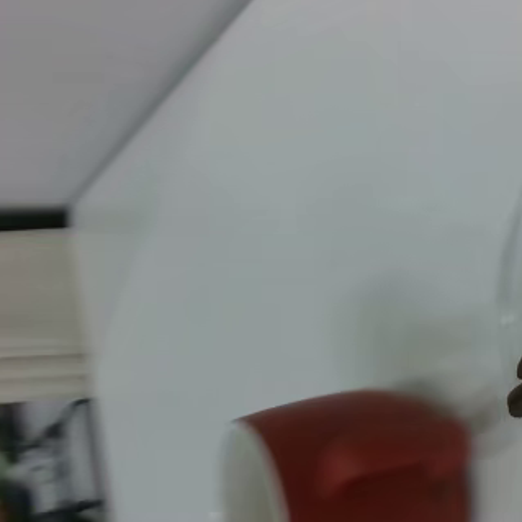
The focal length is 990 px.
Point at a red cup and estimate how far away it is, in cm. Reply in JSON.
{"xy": [346, 503], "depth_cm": 37.4}
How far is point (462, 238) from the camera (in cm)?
39.9
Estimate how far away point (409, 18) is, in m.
0.418
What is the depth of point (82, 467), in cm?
148.6
